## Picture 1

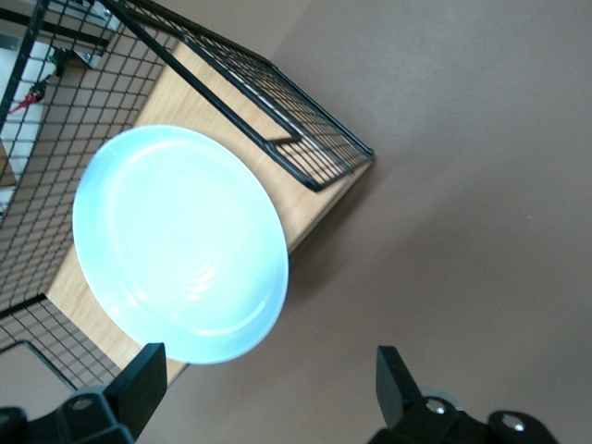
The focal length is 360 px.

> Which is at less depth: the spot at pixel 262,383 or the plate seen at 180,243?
plate seen at 180,243
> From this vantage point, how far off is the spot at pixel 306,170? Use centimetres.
17.0
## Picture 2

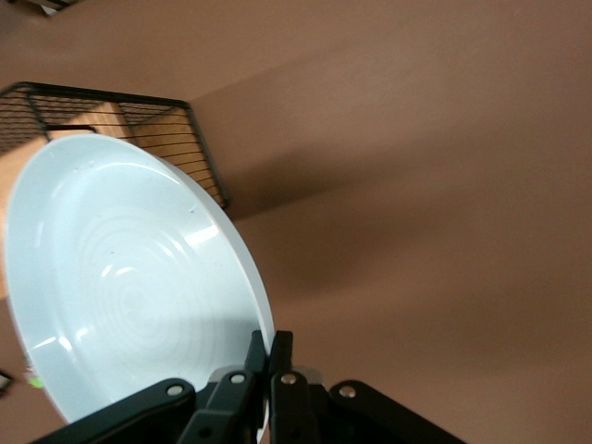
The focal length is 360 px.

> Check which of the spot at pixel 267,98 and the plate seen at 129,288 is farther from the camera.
spot at pixel 267,98
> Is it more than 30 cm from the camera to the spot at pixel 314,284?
yes
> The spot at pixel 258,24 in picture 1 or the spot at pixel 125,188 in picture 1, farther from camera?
spot at pixel 258,24 in picture 1
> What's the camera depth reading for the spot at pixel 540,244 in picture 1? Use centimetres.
35.4
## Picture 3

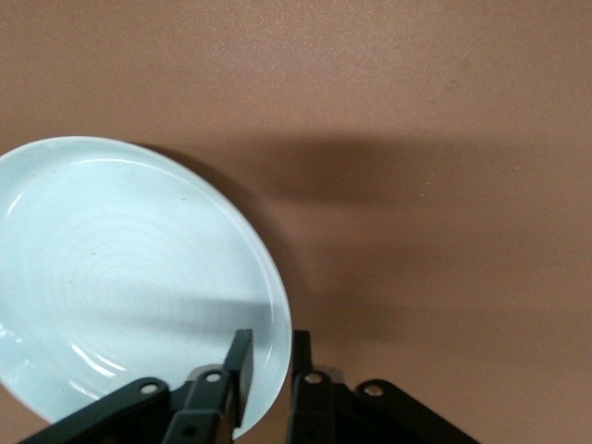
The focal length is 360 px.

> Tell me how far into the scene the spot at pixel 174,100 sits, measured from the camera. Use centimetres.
16.6
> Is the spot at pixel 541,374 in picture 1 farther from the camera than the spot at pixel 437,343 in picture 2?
no
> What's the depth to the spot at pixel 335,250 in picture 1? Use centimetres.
42.1
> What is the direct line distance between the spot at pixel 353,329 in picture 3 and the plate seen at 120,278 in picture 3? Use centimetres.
12.7
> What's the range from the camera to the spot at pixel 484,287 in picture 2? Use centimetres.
48.2
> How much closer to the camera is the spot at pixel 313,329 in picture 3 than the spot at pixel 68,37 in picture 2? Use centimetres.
31.0
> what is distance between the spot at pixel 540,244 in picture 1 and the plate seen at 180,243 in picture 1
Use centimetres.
34.2
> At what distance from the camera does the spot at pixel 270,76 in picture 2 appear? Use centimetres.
46.6
